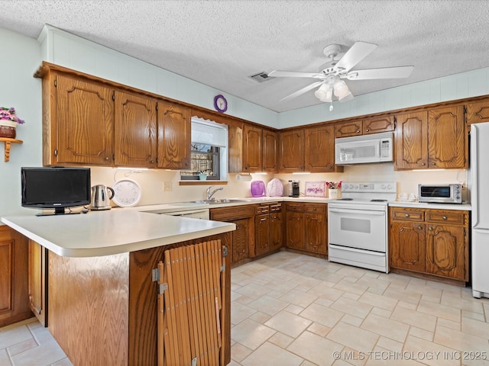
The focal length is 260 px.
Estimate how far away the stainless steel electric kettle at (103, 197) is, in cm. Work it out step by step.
Edge pixels: (91, 195), (114, 195)
Real size ≈ 23.2 cm
Apparent size = 114 − 91 = 23 px
Depth = focal length × real size / apparent size = 260 × 23.2 / 23 = 262.3 cm
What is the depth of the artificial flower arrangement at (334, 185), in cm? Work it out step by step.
Edge pixels: (325, 183), (342, 183)
Real size ≈ 27.8 cm
Apparent size = 342 − 325 = 17 px
Depth = focal length × real size / apparent size = 260 × 27.8 / 17 = 425.2 cm
